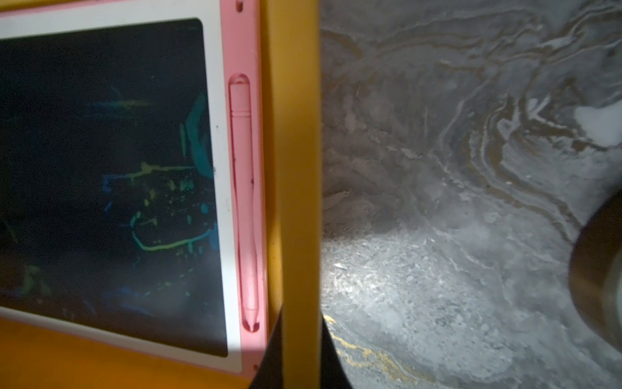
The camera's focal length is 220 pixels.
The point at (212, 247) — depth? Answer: Roughly 120 mm.
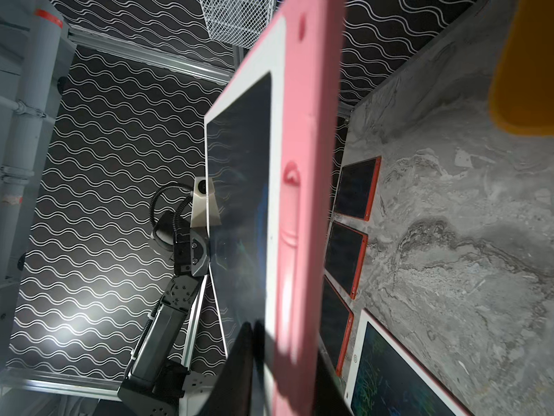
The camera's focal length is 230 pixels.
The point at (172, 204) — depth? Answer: Roughly 813 mm.
